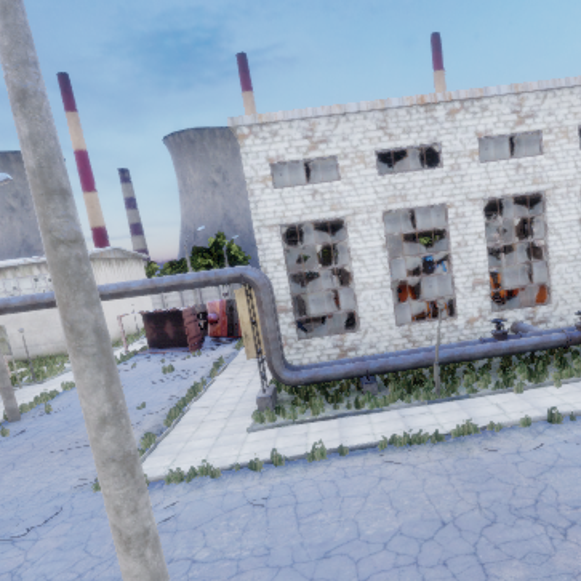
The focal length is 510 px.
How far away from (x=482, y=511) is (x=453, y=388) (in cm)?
836

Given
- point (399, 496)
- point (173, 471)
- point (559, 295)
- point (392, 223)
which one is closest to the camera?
point (399, 496)

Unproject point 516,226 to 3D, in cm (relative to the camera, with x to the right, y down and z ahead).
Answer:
(1791, -500, 3921)

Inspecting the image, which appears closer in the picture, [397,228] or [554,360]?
[554,360]

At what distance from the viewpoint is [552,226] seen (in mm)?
22188

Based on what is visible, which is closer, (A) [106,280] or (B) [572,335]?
(B) [572,335]

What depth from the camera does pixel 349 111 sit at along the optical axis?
73.1ft

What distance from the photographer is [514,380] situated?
57.5 ft

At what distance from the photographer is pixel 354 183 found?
2270 cm

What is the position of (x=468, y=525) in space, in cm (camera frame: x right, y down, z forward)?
(334, 443, 879)

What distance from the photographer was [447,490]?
1030 centimetres

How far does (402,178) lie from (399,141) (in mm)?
1505

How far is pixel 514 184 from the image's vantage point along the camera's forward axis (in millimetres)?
22214

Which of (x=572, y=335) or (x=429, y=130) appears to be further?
(x=429, y=130)

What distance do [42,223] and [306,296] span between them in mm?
36615

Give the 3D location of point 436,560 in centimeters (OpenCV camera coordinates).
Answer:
(247, 460, 794)

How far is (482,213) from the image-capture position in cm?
2238

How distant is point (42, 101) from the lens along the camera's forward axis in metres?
5.09

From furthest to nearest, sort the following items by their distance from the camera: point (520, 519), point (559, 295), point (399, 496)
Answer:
point (559, 295), point (399, 496), point (520, 519)

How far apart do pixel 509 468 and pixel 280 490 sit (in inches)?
214

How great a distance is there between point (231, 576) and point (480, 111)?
67.9 feet

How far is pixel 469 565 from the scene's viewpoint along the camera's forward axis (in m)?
7.61

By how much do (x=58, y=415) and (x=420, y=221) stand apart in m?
27.8
